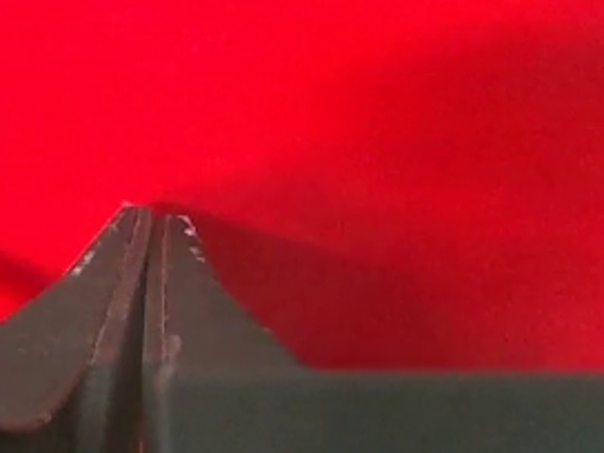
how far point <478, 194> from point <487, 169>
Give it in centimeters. 0.4
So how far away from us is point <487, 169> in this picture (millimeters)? 141
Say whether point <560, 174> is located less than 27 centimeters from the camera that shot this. Yes.
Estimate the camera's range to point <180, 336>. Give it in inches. 3.7
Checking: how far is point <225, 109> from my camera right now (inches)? 5.9
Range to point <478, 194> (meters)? 0.143
